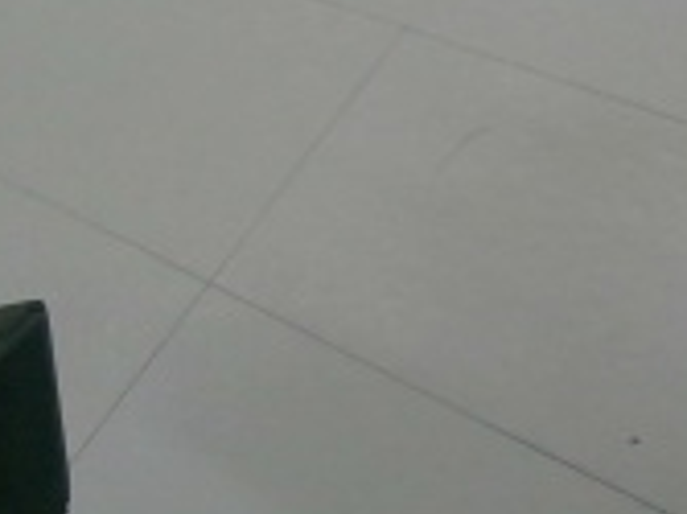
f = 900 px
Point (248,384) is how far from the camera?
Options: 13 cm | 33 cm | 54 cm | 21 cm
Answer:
21 cm
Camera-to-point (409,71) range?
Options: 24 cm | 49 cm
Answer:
24 cm
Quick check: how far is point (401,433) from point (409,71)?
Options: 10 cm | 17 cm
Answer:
10 cm
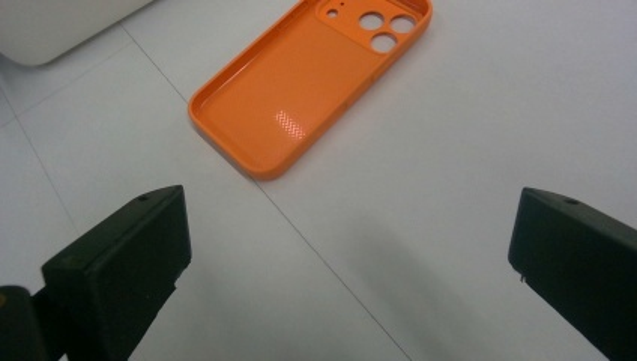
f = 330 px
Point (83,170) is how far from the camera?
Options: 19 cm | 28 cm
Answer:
19 cm
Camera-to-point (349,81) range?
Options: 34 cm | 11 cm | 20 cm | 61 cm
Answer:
20 cm
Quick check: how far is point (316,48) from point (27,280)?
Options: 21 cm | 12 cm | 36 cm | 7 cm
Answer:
21 cm
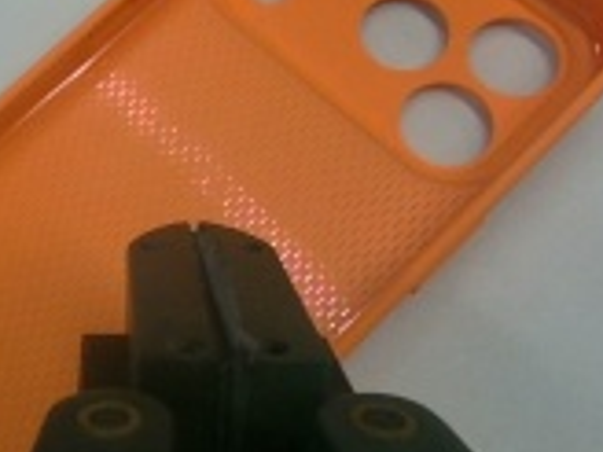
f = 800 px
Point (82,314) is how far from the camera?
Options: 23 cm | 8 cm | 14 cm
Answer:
14 cm
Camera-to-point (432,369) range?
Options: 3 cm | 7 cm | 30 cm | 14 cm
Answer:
14 cm
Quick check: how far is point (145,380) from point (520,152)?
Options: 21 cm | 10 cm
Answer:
10 cm
